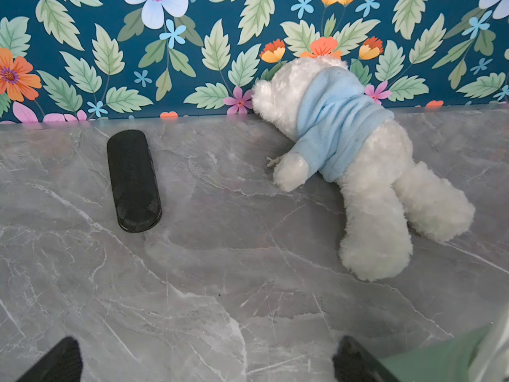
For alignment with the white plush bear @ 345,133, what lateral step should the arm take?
right 16.1cm
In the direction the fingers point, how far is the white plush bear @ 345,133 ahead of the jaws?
about 27.1cm
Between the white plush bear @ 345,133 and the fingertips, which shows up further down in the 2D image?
the fingertips
